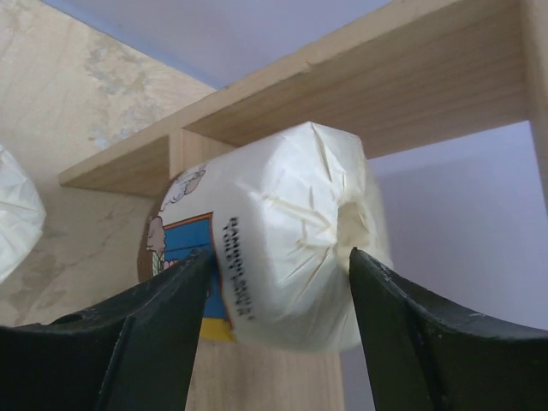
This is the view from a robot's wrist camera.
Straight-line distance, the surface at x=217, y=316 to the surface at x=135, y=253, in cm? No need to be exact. 32 cm.
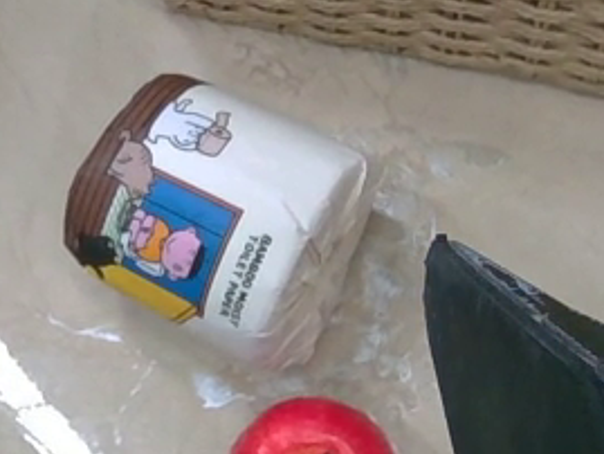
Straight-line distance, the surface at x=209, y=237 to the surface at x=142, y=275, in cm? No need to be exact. 4 cm.
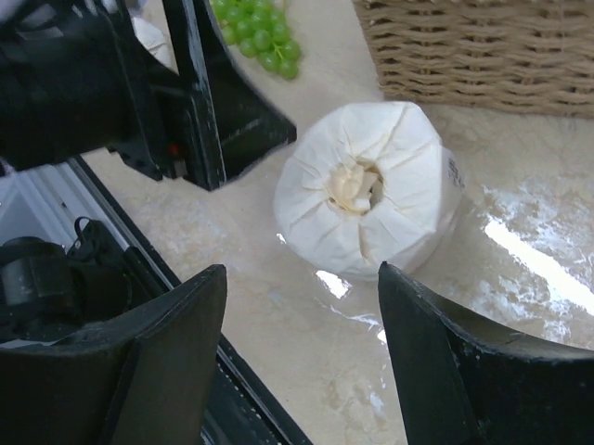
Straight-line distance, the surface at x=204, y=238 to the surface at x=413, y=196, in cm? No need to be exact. 26 cm.
